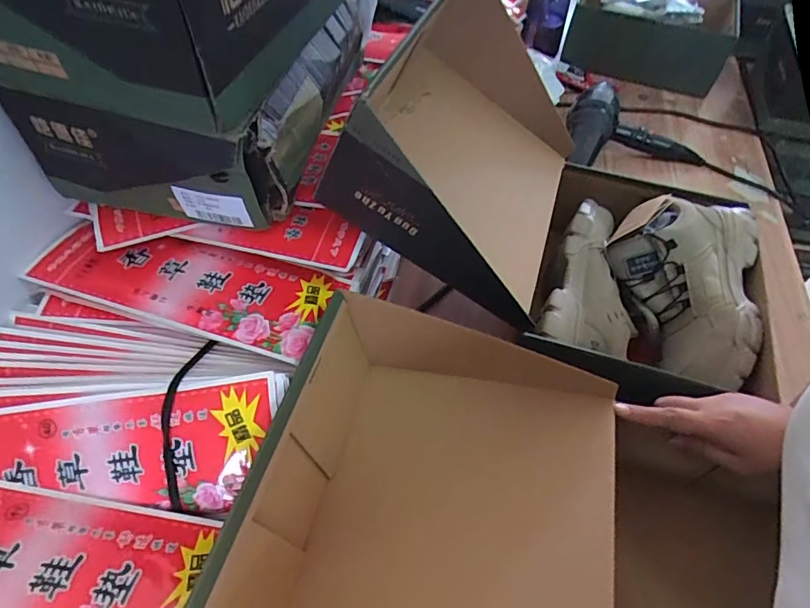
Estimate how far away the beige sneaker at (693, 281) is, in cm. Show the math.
Edges: (686, 199), (686, 378)
Real size across the line of sight ≈ 22.1 cm
Size in the image = 378 − 199 = 179 px
Focal length ≈ 490 px
Depth = focal length × real size ÷ size in the image = 490 × 22.1 ÷ 179 = 60.5 cm
